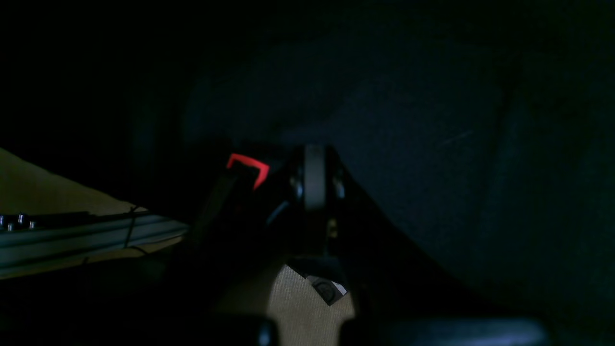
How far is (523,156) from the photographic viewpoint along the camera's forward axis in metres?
0.144

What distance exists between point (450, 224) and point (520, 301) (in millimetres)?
53

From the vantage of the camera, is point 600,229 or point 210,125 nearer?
point 600,229

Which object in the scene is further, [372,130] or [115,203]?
[115,203]

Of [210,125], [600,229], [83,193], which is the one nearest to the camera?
[600,229]

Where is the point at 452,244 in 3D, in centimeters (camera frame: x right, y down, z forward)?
(8.2, 4.0, 15.1)

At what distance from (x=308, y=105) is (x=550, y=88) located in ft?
0.457

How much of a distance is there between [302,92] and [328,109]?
2.3cm

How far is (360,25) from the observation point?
17.3 cm

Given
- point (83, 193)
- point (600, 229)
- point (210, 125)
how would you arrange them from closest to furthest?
1. point (600, 229)
2. point (210, 125)
3. point (83, 193)

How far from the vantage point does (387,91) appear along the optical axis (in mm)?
166

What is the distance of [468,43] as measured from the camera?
0.154 m

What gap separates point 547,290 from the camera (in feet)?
0.451

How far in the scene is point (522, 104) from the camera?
5.72 inches

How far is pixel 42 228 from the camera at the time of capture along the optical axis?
0.369 m

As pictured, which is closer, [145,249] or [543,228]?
[543,228]

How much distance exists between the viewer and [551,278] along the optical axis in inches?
5.40

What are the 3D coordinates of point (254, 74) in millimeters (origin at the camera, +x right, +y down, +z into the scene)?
(-42, -75, 192)

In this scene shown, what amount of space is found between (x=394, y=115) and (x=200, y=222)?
13.4 cm

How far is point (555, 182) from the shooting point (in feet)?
0.457

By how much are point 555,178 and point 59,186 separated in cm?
62.8

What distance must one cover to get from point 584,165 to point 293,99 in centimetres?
17.1

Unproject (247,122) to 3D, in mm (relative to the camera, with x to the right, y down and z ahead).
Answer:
(-47, -39, 191)
